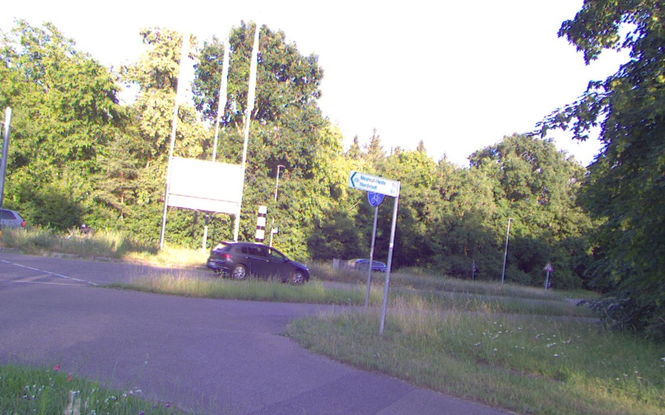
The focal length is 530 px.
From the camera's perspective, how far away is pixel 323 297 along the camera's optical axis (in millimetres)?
14783

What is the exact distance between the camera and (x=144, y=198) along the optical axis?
145 feet

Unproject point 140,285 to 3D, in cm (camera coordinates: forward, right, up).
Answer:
(1253, -470, -183)

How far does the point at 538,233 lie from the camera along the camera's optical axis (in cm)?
7308

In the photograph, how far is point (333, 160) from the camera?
57.3m

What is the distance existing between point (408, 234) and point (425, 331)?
5790 cm

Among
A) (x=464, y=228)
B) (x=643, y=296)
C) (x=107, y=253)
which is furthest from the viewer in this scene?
(x=464, y=228)

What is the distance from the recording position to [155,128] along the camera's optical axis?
4337 cm

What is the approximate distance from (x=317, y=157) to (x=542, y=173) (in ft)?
117

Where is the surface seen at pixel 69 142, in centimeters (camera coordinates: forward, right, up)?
(4804, -2433, 572)

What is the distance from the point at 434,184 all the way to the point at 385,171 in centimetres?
797

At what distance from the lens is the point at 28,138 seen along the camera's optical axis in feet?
138

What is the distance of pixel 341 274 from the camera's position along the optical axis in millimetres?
27227

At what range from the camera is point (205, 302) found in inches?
458

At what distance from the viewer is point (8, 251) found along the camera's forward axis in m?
17.9

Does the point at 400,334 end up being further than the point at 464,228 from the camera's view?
No

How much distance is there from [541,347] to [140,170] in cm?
4189

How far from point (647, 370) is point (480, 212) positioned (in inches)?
2343

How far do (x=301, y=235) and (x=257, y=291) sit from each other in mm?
36626

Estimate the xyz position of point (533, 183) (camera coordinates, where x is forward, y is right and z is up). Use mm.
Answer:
(74136, 27135, 2933)

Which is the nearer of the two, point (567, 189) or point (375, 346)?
point (375, 346)

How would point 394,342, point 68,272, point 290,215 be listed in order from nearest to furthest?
point 394,342, point 68,272, point 290,215

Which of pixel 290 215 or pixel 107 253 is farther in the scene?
pixel 290 215
